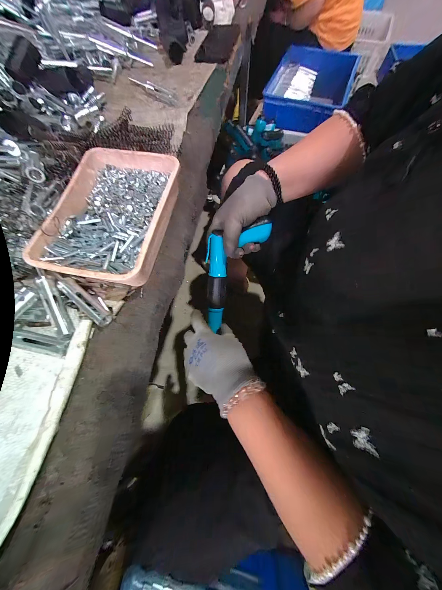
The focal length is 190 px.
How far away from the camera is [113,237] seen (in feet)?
0.815

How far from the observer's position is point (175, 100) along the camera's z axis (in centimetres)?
38.7

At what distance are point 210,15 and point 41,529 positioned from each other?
40.01 inches

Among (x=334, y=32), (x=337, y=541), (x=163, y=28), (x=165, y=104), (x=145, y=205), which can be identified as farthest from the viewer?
(x=334, y=32)

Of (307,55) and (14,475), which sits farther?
(307,55)

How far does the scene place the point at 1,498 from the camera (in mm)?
166

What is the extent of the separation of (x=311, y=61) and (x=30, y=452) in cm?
142.2

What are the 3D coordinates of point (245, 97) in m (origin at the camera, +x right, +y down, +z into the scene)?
(0.103, -0.832, 0.798)

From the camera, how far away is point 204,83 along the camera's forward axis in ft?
1.338

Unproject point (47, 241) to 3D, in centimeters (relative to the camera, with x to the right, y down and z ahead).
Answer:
(-21.3, -6.6, 23.3)

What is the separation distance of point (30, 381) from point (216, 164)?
31.13 inches

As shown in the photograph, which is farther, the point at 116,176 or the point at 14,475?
the point at 116,176

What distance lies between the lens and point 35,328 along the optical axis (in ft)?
0.746

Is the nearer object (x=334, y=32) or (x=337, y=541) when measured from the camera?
(x=337, y=541)

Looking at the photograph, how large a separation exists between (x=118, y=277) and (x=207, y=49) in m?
0.686

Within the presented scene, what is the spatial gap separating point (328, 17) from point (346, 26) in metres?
0.081

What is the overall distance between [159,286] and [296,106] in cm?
90.4

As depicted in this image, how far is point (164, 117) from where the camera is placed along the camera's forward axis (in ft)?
1.198

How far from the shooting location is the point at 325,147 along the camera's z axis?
0.957 ft

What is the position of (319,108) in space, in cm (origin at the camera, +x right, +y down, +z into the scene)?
(36.0, -68.3, 69.2)

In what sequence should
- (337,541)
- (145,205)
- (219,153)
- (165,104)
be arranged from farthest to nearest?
(219,153) → (165,104) → (145,205) → (337,541)

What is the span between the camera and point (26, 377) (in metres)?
0.210
